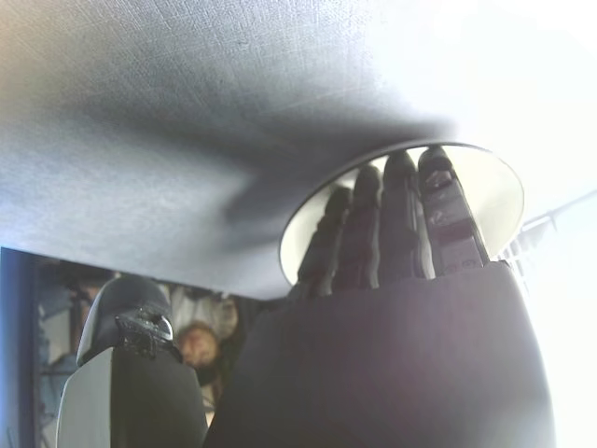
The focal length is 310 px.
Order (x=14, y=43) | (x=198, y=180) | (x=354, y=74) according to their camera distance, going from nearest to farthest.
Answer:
1. (x=14, y=43)
2. (x=354, y=74)
3. (x=198, y=180)

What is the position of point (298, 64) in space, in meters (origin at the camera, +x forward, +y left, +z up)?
(0.121, 0.008, 0.068)

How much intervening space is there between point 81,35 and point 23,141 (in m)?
0.068

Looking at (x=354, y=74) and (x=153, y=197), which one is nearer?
(x=354, y=74)

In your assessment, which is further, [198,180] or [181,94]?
[198,180]

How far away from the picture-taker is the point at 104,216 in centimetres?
19.9

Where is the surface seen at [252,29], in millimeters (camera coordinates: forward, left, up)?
(105, 23, 72)

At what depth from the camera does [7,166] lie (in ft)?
0.471

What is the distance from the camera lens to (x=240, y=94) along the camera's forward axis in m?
0.129

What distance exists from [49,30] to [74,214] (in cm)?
13.0

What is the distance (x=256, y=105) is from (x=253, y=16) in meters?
0.038

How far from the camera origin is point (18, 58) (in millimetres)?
98

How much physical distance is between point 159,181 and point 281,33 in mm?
109

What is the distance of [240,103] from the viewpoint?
13.3 centimetres

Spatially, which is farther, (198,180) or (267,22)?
(198,180)

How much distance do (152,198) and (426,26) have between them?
0.170 metres

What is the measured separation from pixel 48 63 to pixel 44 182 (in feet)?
0.270

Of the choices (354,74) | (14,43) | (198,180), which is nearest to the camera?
(14,43)

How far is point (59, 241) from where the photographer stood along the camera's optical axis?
0.220 m

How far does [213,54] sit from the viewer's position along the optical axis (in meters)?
0.111

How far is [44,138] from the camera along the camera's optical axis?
0.433ft

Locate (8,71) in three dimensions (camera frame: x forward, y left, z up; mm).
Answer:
(101, 106, 57)

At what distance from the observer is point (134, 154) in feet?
0.495
